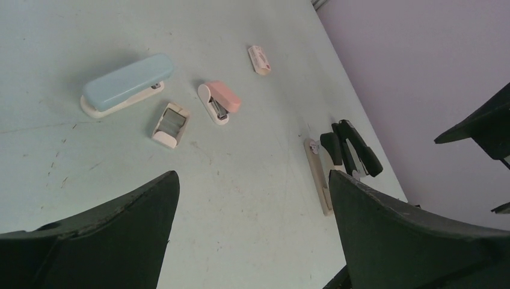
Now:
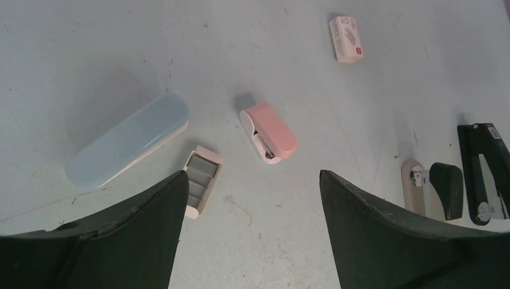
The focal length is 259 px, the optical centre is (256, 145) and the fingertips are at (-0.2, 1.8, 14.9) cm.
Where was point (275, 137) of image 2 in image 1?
[227, 96]
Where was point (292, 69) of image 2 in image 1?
[228, 71]
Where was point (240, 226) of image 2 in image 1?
[203, 164]
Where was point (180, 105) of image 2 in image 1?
[168, 61]
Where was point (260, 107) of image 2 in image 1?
[214, 81]
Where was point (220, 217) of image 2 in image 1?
[188, 155]
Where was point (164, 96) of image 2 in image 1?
[156, 56]
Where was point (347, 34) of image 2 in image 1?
[260, 55]
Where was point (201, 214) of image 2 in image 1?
[176, 150]
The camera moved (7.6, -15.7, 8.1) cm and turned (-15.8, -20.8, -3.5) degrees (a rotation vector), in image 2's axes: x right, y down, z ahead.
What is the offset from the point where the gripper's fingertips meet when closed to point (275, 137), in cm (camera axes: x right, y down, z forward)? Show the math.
Match in image 1: (227, 96)
Lens distortion: small
Corrected for the turn = (227, 96) rotated by (15.8, 20.8, 3.5) degrees = (331, 13)
Shift in y = 13 - 137 = -124 px
Pixels from centre = 13 - 145 = -132 px
Depth = (focal length × move down - pixels from centre × move ahead) / shift = (259 × (-15.7) - (-132) × 8.1) / (-124) = (-4066.3 - (-1069.2)) / (-124) = -2997.1 / (-124) = 24.2 cm
Right of the camera = (x - centre x) × depth / focal length = (275 - 256) × 24.2 / 259 = 1.8 cm
Down from the camera = (y - centre y) × depth / focal length = (137 - 145) × 24.2 / 259 = -0.7 cm
From the fingertips = (right, down, depth) - fingertips = (1.8, -0.7, 24.2) - (-0.2, 1.8, 14.9) = (2.0, -2.5, 9.3) cm
Between the fingers? no
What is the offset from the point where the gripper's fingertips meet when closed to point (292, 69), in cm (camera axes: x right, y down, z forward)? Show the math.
Match in image 1: (228, 71)
Lens distortion: small
Corrected for the turn = (228, 71) rotated by (15.8, 20.8, 3.5) degrees = (335, -19)
Shift in y = -19 - 69 = -88 px
Pixels from centre = -19 - 145 = -164 px
Depth = (focal length × move down - pixels from centre × move ahead) / shift = (259 × (-15.7) - (-164) × 8.1) / (-88) = (-4066.3 - (-1328.4)) / (-88) = -2737.9 / (-88) = 31.1 cm
Right of the camera = (x - centre x) × depth / focal length = (292 - 256) × 31.1 / 259 = 4.3 cm
Down from the camera = (y - centre y) × depth / focal length = (69 - 145) × 31.1 / 259 = -9.1 cm
From the fingertips = (right, down, depth) - fingertips = (4.3, -9.1, 31.1) - (-0.2, 1.8, 14.9) = (4.5, -10.9, 16.2) cm
Between the fingers? no
